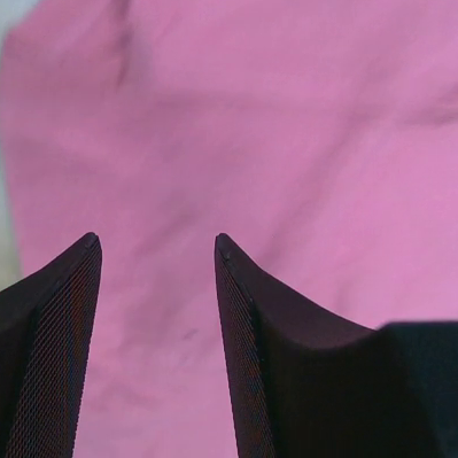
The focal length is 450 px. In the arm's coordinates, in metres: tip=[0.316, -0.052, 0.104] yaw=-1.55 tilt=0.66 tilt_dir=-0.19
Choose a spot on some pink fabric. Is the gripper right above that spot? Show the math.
Pink fabric: pixel (304, 82)
Spot straight below the gripper: (135, 184)
Error right in the image ≈ 0.091 m
Error up in the image ≈ 0.052 m
Image right, in the arm's axes = (cos(yaw), sin(yaw)) = (cos(-1.55), sin(-1.55)) = (0.021, -1.000)
Image up, in the arm's axes = (-sin(yaw), cos(yaw)) = (1.000, 0.021)
Move = error right · image right + error up · image up = 0.091 · (0.021, -1.000) + 0.052 · (1.000, 0.021) = (0.054, -0.090) m
Goal = tip + move = (0.316, -0.052) + (0.054, -0.090) = (0.370, -0.142) m
Distance to move = √(0.054² + (-0.090)²) = 0.105 m
Lined up (within 0.02 m)? 0.105 ≥ 0.02, so no
